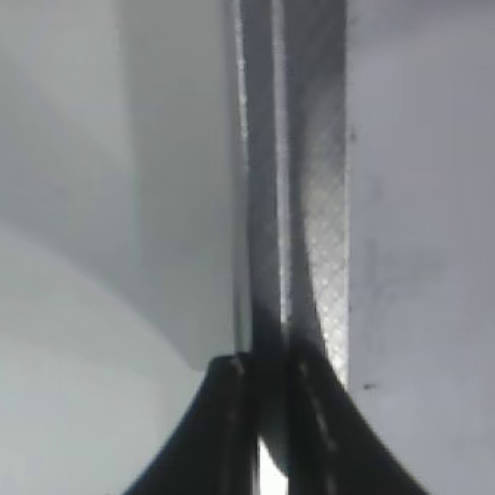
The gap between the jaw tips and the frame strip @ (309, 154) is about 46 millimetres.
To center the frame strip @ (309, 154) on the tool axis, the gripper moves 6 millimetres right and 44 millimetres up.
